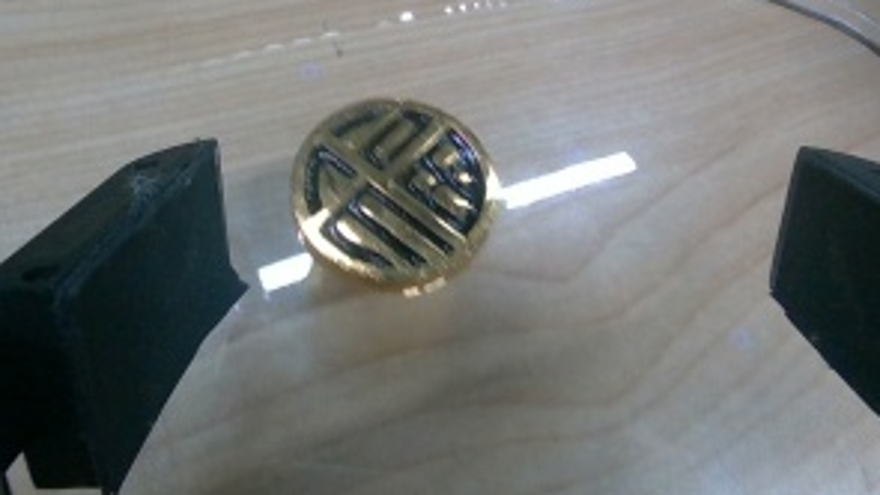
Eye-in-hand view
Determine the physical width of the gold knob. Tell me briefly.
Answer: A grasp on the gold knob requires a jaw opening of about 32 mm.
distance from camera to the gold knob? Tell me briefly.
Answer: From the viewpoint of this photo, the gold knob is 101 mm away.
